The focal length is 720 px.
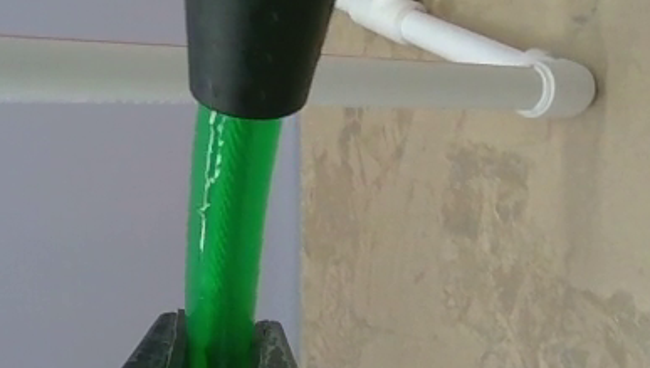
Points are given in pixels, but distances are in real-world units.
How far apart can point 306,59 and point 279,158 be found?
685mm

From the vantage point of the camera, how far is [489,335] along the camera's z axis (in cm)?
54.1

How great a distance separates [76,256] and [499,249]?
38.7 cm

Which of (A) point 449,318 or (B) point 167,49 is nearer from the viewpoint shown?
(B) point 167,49

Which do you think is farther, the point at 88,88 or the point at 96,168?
the point at 96,168

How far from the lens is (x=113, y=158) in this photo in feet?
2.222

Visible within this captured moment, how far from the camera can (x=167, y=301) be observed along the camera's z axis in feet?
2.365

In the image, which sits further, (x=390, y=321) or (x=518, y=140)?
(x=390, y=321)

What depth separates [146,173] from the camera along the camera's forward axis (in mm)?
697

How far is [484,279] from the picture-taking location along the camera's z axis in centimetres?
54.3

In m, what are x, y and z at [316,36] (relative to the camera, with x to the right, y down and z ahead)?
(-0.001, -0.018, 0.092)

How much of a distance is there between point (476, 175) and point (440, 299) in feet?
0.349

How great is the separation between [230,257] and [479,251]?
1.495 feet

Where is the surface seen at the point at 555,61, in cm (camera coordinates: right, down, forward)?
(13.5, -7.2, 44.4)

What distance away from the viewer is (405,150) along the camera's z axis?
24.04 inches

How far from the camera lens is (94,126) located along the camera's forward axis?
66.5 cm

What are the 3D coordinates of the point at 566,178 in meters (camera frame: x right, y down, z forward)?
(0.154, -0.003, 0.479)

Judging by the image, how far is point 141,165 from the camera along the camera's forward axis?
2.274 feet

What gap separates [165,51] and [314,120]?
0.428 metres

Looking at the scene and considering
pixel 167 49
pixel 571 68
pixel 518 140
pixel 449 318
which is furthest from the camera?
pixel 449 318

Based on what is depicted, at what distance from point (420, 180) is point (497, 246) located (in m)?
0.094

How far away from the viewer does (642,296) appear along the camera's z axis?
1.435 ft

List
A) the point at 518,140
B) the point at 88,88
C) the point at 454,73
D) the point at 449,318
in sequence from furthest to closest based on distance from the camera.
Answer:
the point at 449,318, the point at 518,140, the point at 454,73, the point at 88,88
